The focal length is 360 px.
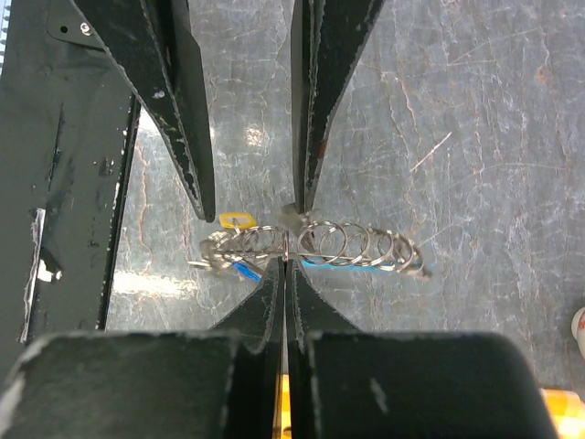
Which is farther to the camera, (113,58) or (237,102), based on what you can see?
(237,102)

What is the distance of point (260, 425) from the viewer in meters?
0.060

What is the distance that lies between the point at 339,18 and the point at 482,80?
0.404m

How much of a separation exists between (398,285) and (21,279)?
37.5 cm

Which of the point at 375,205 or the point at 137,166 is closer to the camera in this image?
the point at 137,166

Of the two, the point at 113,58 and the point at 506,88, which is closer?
the point at 113,58

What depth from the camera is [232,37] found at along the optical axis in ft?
1.183

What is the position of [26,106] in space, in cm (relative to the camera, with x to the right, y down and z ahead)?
(-24.4, -10.5, 32.7)

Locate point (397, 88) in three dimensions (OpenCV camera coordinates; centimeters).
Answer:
(11.6, -14.5, 39.0)

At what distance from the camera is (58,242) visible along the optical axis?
33.5cm

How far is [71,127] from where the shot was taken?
1.099ft

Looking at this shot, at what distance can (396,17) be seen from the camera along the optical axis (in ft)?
1.275

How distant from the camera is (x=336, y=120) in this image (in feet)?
1.245

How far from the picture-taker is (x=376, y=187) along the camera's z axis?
38.7 centimetres

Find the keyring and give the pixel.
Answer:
(352,242)

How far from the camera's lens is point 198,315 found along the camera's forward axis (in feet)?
1.179

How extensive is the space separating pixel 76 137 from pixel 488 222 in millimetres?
445

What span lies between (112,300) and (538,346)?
0.482 m
